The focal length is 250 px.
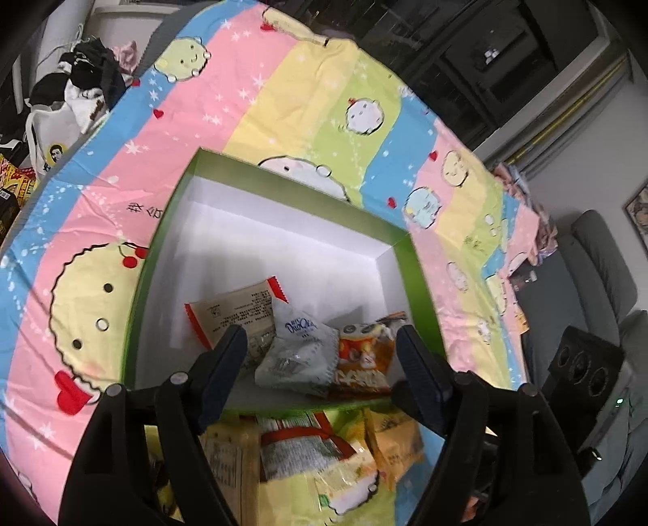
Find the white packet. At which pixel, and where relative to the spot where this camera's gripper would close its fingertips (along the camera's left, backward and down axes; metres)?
[300,352], offset (0.016, -0.029, 0.025)

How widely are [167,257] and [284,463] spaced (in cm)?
18.7

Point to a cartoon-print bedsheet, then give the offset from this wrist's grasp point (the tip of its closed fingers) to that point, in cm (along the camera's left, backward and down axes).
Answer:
(324, 93), offset (0.0, -21.0, -31.8)

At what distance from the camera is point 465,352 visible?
0.372 meters

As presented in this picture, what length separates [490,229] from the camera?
0.586 m

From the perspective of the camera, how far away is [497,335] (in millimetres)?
507

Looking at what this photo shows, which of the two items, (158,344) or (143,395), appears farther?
(158,344)

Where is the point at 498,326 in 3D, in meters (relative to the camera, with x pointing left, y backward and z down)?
(-0.469, -0.537, 0.168)

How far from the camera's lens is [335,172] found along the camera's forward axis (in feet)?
1.365

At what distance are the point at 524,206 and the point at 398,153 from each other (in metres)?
0.596

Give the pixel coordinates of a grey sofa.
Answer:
(599, 263)

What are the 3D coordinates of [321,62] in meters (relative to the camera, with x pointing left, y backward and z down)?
(0.005, -0.316, -0.339)

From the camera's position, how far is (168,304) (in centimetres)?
17.0

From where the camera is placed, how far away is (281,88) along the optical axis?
312 millimetres

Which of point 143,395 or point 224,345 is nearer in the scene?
point 143,395

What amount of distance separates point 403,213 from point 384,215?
0.264 ft

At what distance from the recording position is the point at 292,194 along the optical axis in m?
0.246

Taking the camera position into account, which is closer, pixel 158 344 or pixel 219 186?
pixel 158 344

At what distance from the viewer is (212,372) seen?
7.3 cm

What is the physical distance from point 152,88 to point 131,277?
0.268m

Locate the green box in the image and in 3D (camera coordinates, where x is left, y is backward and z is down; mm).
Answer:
[420, 291], at (-111, -272, 32)

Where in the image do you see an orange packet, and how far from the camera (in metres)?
[364,356], 0.182 metres
